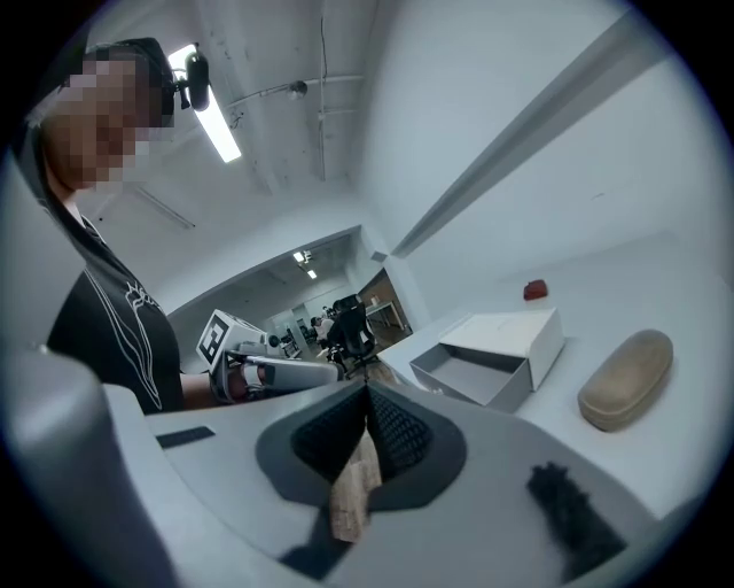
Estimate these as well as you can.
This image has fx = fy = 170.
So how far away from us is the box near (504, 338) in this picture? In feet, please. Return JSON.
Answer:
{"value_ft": 0.9}
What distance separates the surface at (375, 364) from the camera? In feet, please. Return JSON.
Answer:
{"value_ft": 8.0}
